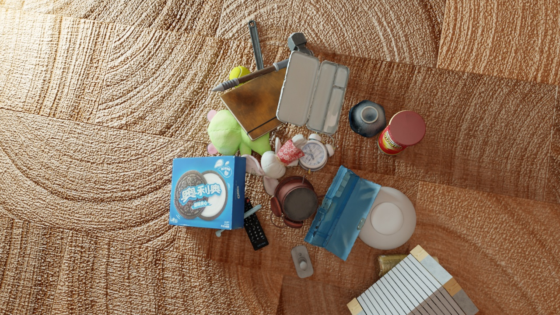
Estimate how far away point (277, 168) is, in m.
1.074
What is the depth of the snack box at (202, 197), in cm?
112.2
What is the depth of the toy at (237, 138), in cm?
116.0
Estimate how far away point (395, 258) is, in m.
1.063
